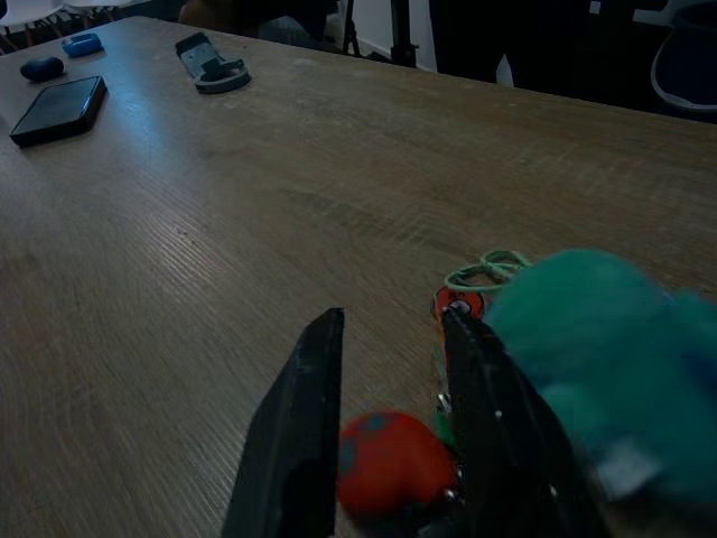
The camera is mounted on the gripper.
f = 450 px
> How far is point (523, 158) from where the picture was taken, in millimetres? Number only.
321
> How far is point (482, 155) from where the picture was taken, in millimetres? Number only.
333
> How far is point (501, 166) from where the picture was taken, in millimetres? Number only.
317
> How far is point (178, 262) from where the picture was taken, in millimetres? Number only.
278
> How far is point (494, 131) from where the picture was taken, in millimetres? Number only.
357
> How far is point (504, 351) from where the picture was taken, in millimetres? Number only.
89
> Is point (221, 234) more distant from the camera than 500 millimetres? Write 1 for yes and 0 for no.
0
